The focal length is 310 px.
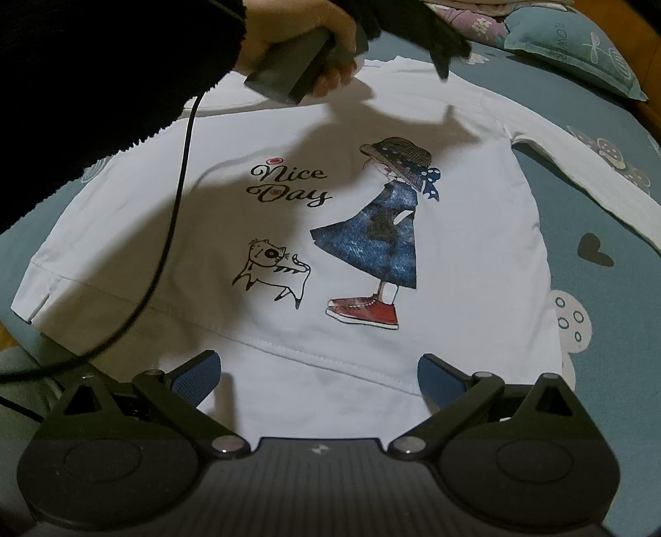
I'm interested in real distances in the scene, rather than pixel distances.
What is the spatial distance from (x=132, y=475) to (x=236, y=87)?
48.3 centimetres

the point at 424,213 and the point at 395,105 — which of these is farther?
the point at 395,105

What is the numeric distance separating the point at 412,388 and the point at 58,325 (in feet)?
0.883

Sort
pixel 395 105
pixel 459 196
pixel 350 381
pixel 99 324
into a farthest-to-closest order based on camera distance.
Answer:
pixel 395 105 > pixel 459 196 > pixel 99 324 > pixel 350 381

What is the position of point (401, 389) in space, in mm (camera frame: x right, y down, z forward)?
(41, 53, 147)

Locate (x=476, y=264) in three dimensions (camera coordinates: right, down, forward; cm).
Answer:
(10.2, -1.3, 18.4)

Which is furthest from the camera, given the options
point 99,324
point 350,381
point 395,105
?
point 395,105

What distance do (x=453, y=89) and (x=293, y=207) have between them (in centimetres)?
31.4

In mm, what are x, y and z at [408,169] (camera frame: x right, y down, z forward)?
(74, -97, 240)

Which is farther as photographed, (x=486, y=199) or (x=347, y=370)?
(x=486, y=199)

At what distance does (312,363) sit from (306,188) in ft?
0.459

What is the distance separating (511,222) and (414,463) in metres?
0.213

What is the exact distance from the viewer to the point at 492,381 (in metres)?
0.085

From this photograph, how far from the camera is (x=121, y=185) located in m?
0.274

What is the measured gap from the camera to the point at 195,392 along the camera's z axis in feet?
0.357

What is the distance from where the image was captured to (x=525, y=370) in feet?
0.467

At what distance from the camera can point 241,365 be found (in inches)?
6.35

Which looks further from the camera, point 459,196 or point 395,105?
point 395,105

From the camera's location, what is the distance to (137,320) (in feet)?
0.595

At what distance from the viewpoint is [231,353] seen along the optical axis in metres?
0.166

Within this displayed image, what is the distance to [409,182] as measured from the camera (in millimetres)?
231

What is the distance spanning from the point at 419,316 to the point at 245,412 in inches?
4.29

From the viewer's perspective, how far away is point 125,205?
252 millimetres
